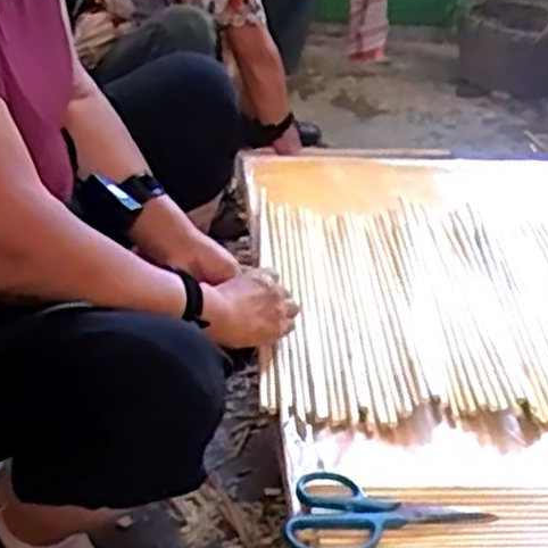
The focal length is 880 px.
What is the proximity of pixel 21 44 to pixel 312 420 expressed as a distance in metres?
0.447

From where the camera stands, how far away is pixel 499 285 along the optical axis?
1.051m

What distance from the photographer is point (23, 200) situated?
66.3 cm

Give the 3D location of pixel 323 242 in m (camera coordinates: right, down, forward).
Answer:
(0.064, -0.039, 1.123)

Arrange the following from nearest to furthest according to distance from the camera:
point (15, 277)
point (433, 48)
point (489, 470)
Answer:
1. point (15, 277)
2. point (489, 470)
3. point (433, 48)

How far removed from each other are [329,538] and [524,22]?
179.4cm

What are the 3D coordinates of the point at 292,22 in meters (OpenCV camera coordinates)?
(0.037, -0.483, 1.718)

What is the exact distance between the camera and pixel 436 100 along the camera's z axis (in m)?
2.091

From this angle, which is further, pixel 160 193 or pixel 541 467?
pixel 160 193

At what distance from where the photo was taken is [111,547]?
101.5cm

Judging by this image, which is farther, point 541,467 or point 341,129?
point 341,129

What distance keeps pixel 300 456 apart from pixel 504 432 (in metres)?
0.205

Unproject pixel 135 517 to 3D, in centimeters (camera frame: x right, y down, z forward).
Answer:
(-16.6, 29.4, 104.0)

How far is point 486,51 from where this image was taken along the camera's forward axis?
2113 mm

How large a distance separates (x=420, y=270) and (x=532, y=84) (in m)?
1.297

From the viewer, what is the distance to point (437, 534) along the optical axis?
709 mm

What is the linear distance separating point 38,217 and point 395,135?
1382mm

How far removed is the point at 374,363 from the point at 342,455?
126mm

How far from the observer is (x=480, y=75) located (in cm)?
215.9

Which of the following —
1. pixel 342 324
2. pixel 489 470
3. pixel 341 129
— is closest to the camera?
pixel 489 470

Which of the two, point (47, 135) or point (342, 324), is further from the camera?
point (342, 324)

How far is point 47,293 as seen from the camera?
70.3 centimetres

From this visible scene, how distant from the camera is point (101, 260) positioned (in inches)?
28.15
